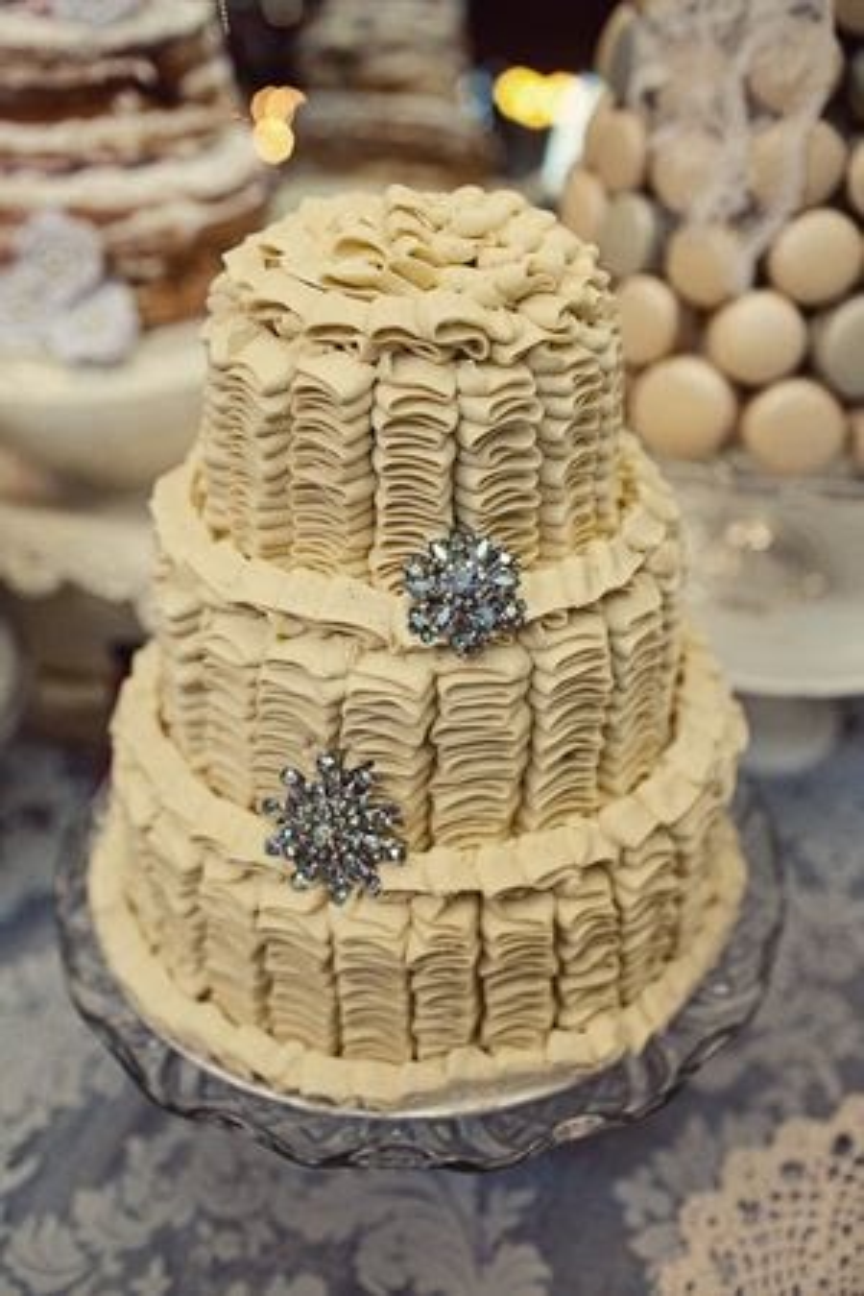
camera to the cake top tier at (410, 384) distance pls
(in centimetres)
89.2 cm

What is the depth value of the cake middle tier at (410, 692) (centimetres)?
92.3 cm

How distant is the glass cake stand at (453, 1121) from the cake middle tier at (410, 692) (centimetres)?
19.4 cm

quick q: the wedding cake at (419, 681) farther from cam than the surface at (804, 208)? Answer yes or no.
no

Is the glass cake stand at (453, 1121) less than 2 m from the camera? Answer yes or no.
yes

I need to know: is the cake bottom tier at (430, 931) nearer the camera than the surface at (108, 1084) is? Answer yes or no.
yes

